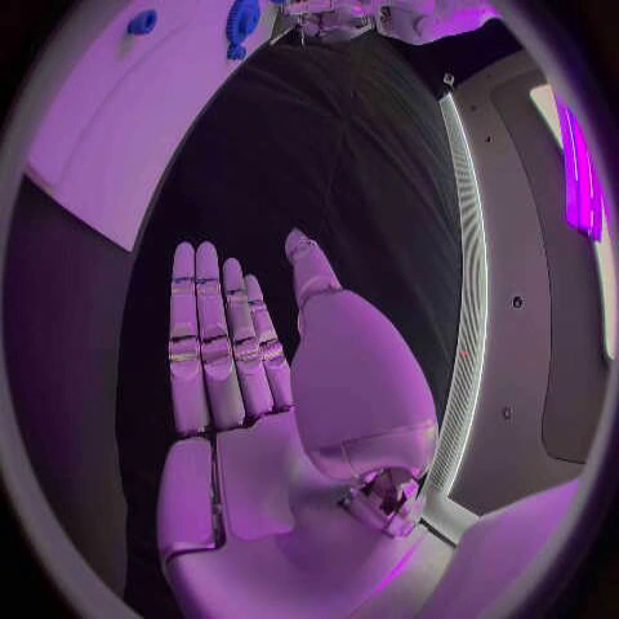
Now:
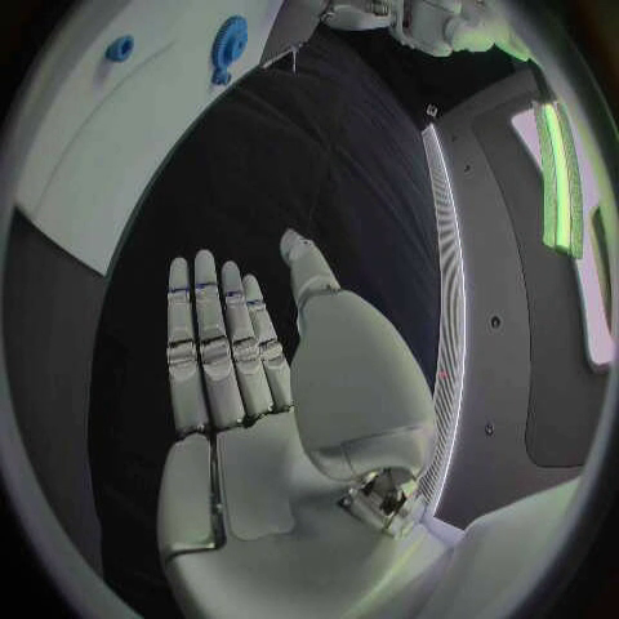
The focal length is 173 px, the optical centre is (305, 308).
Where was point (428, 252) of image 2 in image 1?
[450, 226]
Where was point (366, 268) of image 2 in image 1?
[387, 241]
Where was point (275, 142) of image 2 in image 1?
[289, 116]
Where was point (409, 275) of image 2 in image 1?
[430, 248]
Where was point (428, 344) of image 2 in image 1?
[449, 321]
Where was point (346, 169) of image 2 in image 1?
[363, 140]
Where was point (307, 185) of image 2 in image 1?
[324, 157]
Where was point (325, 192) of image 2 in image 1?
[343, 164]
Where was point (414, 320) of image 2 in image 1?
[435, 295]
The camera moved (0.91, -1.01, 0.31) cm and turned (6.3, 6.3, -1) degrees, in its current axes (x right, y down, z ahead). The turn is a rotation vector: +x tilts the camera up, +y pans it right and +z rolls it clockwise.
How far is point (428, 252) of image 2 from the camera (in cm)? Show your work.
In image 1: (450, 226)
Lens distortion: too large to triangulate
Depth by eye ≈ 119.8 cm
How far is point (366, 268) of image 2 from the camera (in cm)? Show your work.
In image 1: (387, 241)
Lens distortion: too large to triangulate
Depth by eye ≈ 80.0 cm
